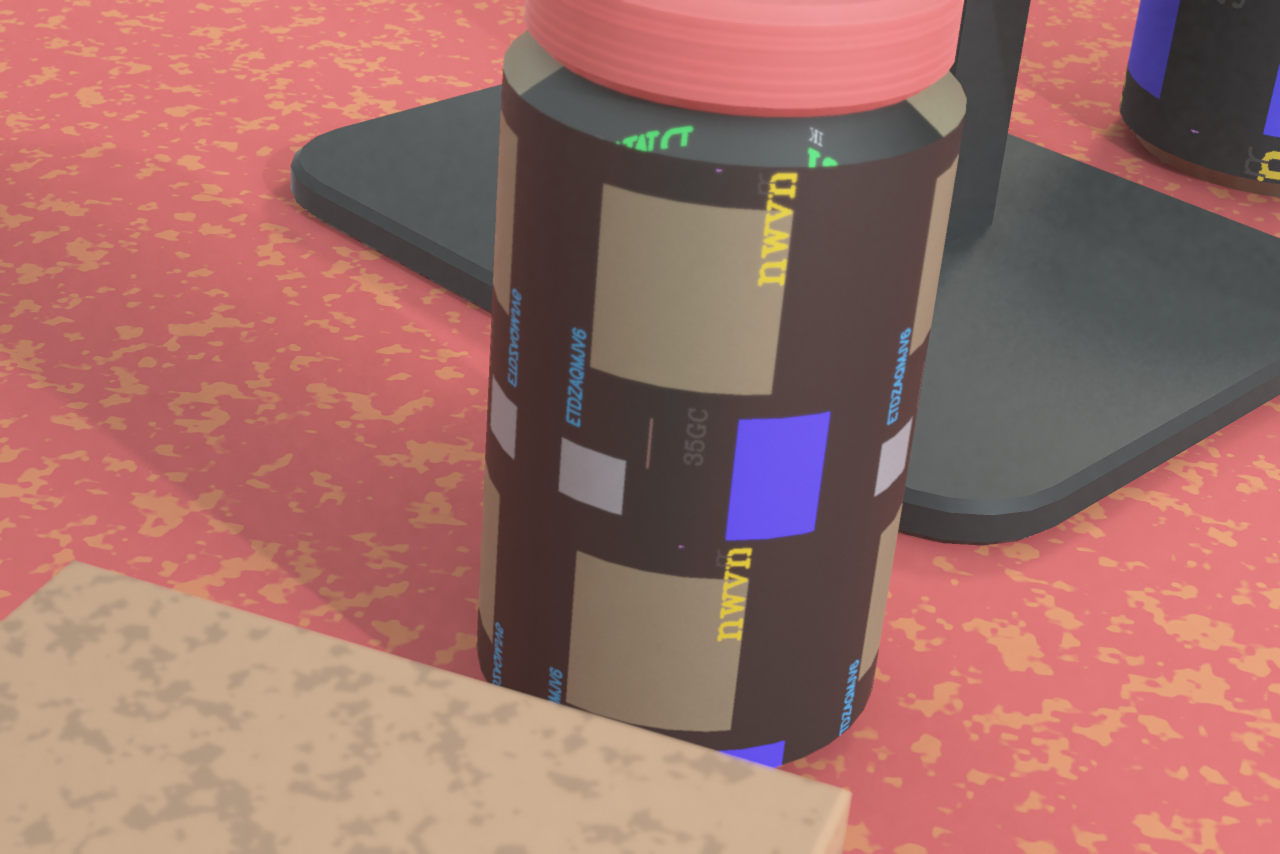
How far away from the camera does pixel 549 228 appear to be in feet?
0.938

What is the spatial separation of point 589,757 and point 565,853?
0.54 inches

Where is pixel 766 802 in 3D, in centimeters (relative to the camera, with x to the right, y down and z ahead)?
(1.2, 3.5, 19.4)

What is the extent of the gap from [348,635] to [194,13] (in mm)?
316

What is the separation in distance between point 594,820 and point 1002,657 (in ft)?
0.606

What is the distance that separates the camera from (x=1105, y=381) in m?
0.434

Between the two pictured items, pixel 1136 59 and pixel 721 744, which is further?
pixel 1136 59

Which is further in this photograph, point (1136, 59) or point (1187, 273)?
point (1136, 59)

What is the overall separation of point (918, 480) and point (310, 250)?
6.46 inches

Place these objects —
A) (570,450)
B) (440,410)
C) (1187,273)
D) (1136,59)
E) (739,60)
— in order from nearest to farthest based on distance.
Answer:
(739,60)
(570,450)
(440,410)
(1187,273)
(1136,59)

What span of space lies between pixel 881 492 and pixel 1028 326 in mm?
156

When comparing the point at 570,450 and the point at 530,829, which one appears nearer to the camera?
the point at 530,829

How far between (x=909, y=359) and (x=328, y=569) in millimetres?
122

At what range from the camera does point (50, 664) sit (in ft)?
0.670

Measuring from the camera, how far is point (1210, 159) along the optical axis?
552 mm

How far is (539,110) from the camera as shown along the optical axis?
0.921 feet

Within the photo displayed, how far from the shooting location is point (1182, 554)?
0.396 m

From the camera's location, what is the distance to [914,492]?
390 millimetres

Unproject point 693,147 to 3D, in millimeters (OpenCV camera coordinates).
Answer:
(7, -36, 270)

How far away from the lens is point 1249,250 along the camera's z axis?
49.8 cm

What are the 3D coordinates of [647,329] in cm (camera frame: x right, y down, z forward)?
(0.1, -1.3, 28.3)

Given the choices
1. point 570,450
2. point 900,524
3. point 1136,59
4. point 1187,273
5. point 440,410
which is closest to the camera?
point 570,450

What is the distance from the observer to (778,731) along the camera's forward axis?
31.9 centimetres
